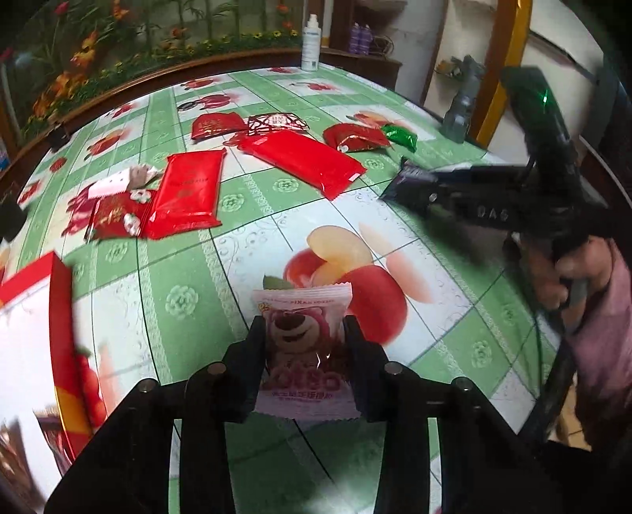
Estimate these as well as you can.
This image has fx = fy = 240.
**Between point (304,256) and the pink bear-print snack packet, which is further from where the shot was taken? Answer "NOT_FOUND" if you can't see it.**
Point (304,256).

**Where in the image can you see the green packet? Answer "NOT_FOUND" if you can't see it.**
(401,137)

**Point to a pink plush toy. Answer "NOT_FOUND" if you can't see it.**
NOT_FOUND

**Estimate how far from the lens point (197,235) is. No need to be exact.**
Approx. 17 centimetres.

